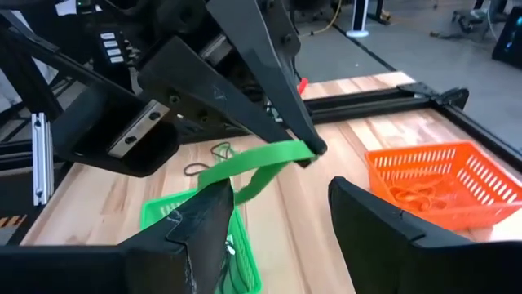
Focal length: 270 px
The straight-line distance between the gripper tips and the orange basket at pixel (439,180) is 374 mm.
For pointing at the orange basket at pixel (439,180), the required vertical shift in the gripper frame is down.
